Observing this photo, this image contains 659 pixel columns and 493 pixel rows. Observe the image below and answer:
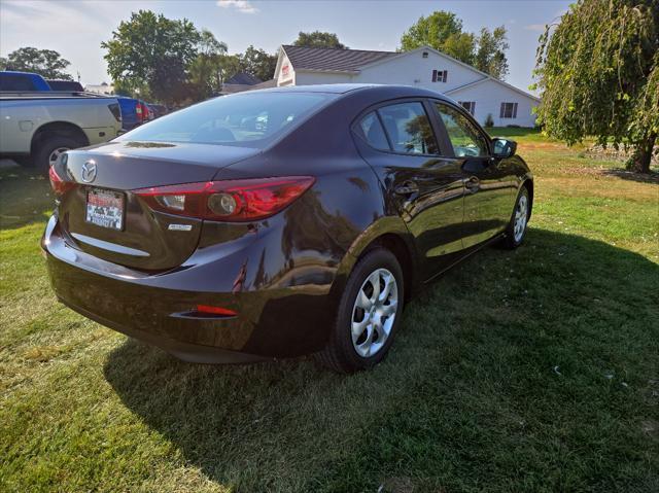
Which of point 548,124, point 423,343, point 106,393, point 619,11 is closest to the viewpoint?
point 106,393

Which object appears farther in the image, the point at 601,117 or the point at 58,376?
the point at 601,117

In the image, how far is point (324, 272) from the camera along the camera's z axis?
2090 mm

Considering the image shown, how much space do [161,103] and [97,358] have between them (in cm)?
6791

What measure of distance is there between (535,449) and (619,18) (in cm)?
1075

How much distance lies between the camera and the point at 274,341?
2016mm

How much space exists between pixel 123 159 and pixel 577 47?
11.5m

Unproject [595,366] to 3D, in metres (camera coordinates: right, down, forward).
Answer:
(1.59, 0.72, 2.66)

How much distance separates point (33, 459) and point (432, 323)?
94.6 inches

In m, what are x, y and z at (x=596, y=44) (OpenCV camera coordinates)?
(5.93, -4.48, 9.85)

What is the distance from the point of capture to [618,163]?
1354 cm

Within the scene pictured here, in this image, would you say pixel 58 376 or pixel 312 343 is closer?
pixel 312 343

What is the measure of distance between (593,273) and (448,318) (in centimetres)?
191

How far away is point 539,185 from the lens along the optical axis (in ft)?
29.7

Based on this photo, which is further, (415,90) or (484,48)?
(484,48)

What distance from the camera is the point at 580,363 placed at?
268 cm

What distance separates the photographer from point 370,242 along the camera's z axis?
2340mm

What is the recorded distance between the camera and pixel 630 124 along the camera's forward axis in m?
9.62

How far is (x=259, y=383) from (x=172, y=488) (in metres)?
0.73

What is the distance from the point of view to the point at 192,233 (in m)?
1.86

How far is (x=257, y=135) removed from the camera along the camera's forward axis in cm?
230

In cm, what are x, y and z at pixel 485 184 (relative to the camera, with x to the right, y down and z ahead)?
(128, -51, 365)

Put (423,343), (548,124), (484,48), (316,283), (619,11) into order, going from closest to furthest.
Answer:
(316,283) → (423,343) → (619,11) → (548,124) → (484,48)
